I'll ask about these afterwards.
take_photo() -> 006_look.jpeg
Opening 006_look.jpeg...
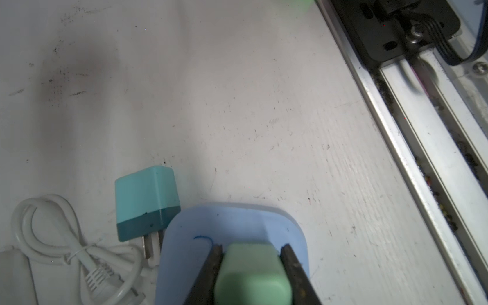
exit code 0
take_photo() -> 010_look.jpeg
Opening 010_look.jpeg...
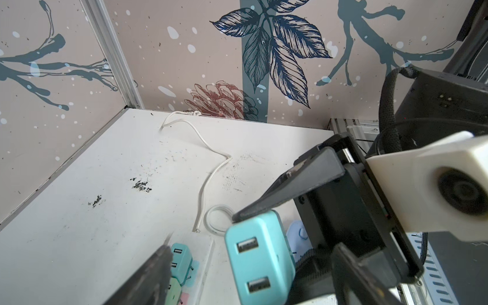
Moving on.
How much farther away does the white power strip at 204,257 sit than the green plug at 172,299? 6.5cm
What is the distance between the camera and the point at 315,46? 50.1cm
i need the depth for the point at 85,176 50.2cm
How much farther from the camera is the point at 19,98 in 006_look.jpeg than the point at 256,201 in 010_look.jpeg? 10.6cm
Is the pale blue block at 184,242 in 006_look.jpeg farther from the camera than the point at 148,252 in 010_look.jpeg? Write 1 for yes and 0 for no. 0
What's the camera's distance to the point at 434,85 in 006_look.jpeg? 14.5cm
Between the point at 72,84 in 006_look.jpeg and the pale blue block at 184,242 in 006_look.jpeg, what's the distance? 21.1cm
